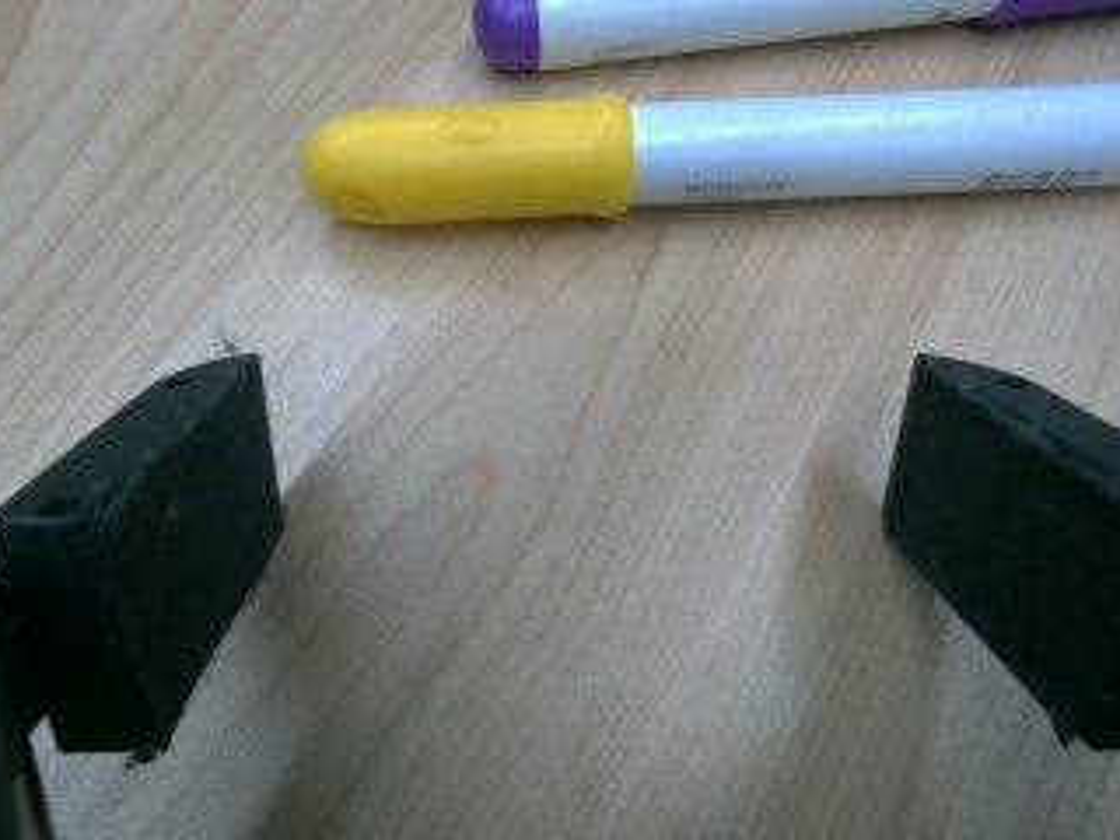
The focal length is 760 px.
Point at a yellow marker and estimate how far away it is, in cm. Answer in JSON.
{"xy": [596, 155], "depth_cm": 10.5}
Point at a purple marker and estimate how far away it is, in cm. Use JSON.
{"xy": [537, 33], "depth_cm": 12.1}
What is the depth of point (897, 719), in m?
0.089
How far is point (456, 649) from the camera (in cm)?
9.2
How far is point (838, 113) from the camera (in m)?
0.109
